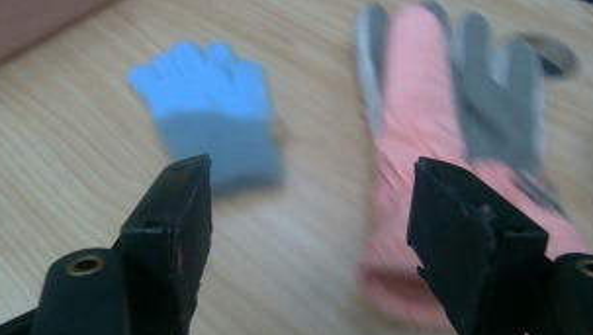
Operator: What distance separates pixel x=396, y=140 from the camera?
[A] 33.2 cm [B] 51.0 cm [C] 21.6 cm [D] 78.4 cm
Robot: [C]
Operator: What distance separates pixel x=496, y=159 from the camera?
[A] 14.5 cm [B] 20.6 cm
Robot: [B]
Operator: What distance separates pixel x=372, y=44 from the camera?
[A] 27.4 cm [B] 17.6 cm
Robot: [A]
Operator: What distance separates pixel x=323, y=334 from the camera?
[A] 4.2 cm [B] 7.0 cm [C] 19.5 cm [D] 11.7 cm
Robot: [C]
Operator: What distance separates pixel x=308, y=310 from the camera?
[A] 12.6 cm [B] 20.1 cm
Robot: [B]
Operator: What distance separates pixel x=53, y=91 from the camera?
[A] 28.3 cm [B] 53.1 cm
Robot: [A]
